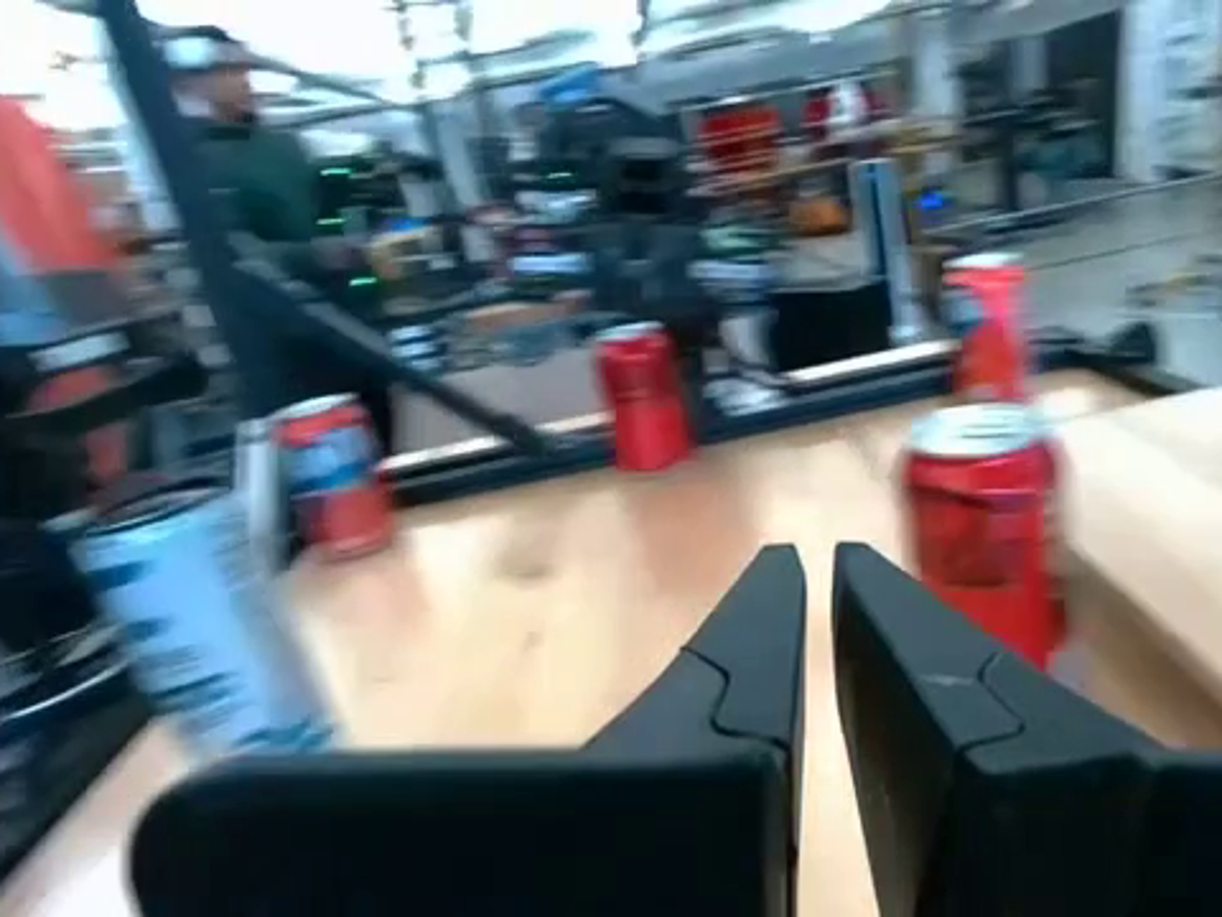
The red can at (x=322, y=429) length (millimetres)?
126 mm.
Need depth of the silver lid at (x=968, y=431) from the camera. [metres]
0.333 m.
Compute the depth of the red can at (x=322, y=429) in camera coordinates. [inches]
24.5 in.
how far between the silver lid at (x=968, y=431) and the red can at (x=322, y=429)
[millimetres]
500 mm.
